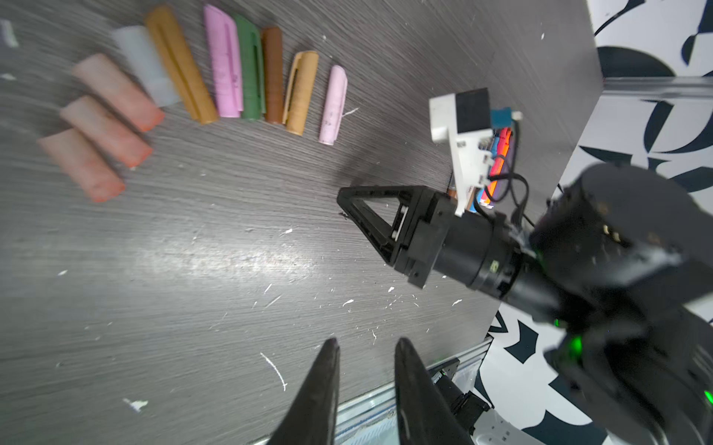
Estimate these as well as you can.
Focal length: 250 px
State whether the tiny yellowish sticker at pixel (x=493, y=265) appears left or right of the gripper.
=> right
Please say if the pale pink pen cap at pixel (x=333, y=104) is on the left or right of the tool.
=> left
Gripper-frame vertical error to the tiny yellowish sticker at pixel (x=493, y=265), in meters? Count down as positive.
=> 0.029
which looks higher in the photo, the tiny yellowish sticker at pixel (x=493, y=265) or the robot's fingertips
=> The tiny yellowish sticker at pixel (x=493, y=265).
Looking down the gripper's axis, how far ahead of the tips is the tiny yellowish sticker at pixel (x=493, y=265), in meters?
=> 0.088
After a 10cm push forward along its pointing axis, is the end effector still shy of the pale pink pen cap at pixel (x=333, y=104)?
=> Yep.
